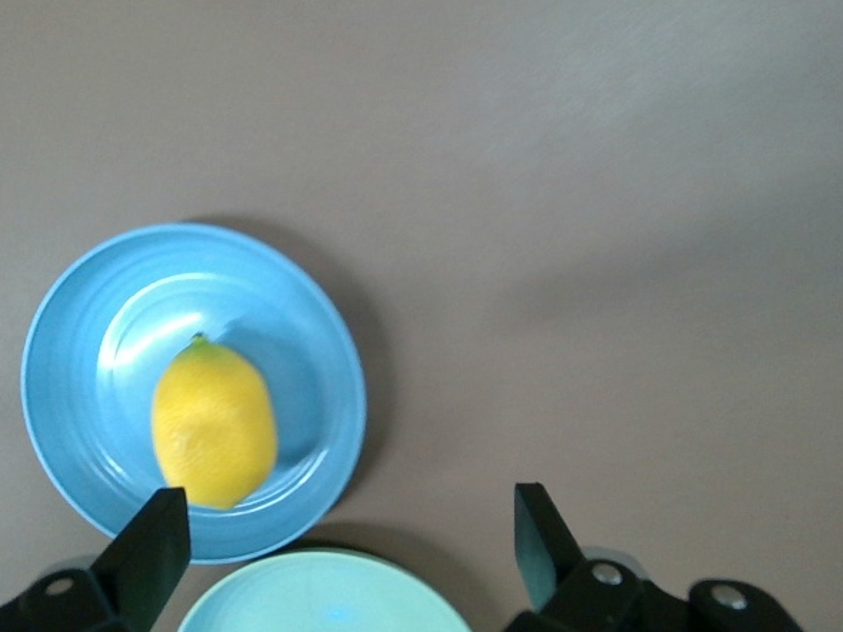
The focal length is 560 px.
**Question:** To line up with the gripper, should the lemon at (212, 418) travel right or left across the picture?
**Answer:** Right

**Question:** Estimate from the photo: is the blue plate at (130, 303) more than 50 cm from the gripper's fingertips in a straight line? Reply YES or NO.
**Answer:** NO

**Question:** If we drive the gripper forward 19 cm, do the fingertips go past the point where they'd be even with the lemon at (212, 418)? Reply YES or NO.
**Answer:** YES

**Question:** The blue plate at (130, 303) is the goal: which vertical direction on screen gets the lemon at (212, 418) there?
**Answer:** Up

